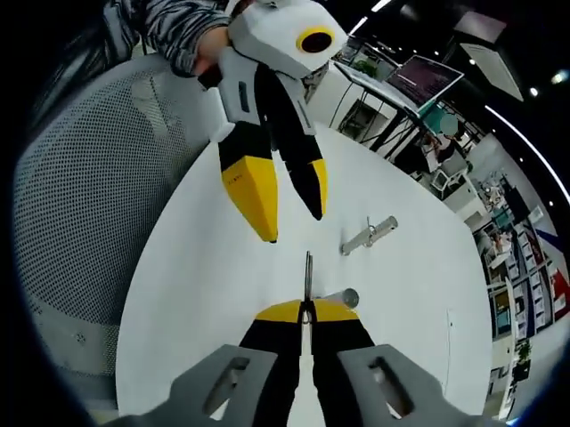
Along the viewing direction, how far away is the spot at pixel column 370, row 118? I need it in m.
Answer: Approximately 2.152 meters.
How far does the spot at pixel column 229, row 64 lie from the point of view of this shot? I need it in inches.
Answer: It's about 3.2 inches away.
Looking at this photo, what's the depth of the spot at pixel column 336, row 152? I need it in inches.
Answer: It's roughly 16.0 inches from the lens.
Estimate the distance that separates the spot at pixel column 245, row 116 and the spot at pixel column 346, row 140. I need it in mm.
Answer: Best guess: 450 millimeters.
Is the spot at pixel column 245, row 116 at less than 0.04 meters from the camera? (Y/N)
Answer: N
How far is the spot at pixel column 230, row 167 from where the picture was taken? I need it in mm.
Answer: The depth is 92 millimeters.
